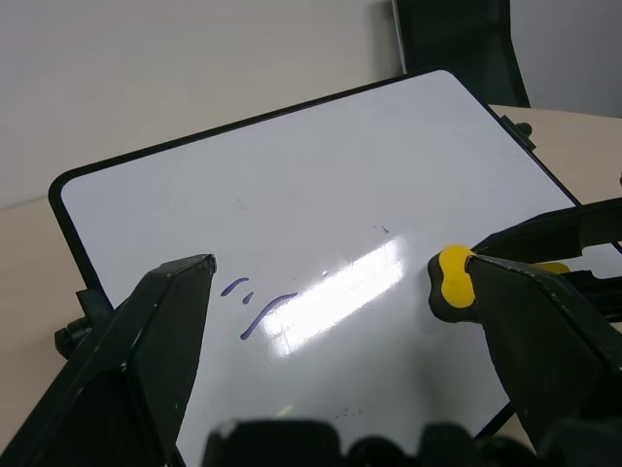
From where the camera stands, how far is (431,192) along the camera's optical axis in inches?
8.98

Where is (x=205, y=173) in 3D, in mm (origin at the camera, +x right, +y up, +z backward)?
(-54, 33, -196)

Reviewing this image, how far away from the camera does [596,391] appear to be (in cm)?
6.1

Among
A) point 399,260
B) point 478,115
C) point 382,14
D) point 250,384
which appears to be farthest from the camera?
point 382,14

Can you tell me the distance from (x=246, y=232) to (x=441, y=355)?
4.26 inches

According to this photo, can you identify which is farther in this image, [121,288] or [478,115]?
[478,115]

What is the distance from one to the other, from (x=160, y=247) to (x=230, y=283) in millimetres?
35

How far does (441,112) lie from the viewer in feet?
0.873

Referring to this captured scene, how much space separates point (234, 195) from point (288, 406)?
0.334ft

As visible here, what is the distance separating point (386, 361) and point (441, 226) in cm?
8.7

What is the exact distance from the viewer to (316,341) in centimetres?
16.8

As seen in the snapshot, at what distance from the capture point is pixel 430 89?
275 mm

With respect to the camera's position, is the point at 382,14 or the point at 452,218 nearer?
the point at 452,218

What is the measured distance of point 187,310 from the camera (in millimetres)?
82

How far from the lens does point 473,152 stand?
0.255 m

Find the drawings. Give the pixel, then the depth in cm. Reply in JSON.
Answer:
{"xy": [261, 312], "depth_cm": 16.8}

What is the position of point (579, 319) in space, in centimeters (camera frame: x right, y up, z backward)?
(4.6, -1.4, -6.6)

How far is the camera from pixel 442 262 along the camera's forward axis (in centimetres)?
18.8
